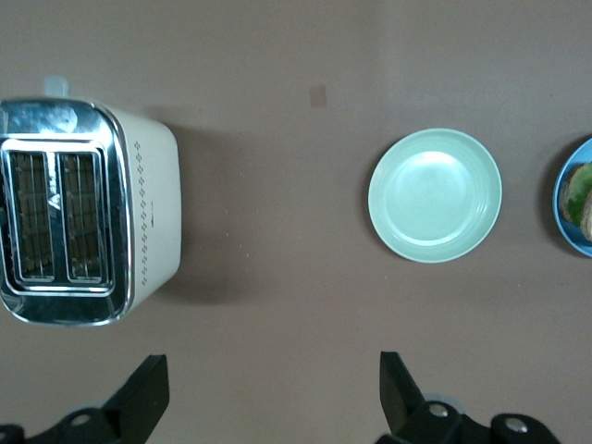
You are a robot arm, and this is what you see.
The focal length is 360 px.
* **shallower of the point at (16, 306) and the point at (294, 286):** The point at (16, 306).
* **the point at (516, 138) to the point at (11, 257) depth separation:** 6.3 inches.
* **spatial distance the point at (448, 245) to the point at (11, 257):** 22.2 inches.
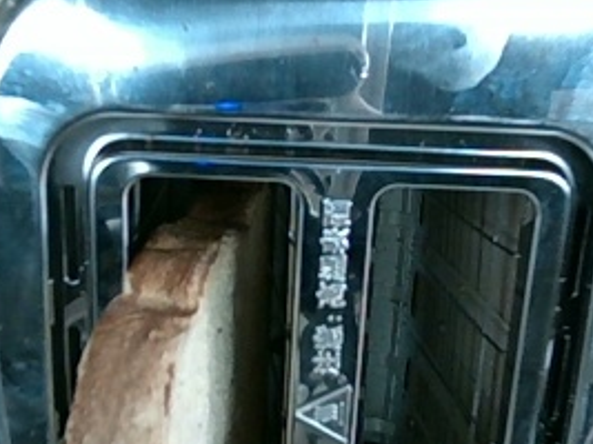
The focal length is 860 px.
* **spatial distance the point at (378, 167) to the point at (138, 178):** 2.0 inches.
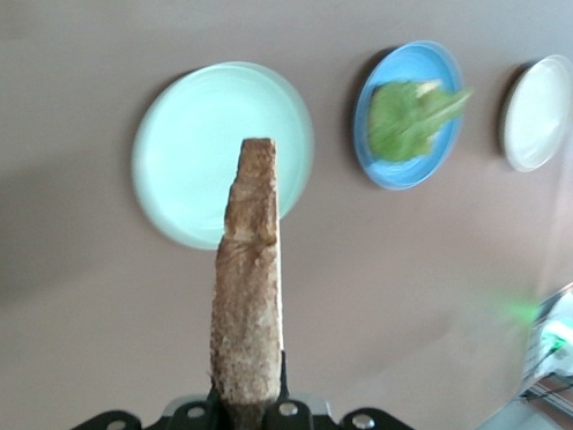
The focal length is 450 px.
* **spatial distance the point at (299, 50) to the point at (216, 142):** 5.9 inches.
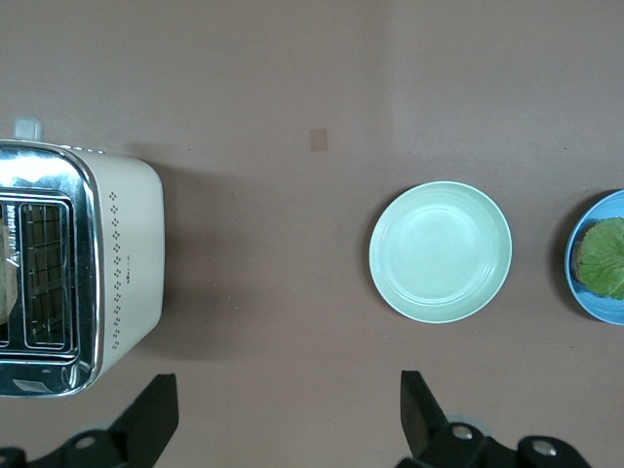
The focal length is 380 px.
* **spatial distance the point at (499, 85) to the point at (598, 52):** 5.5 inches.
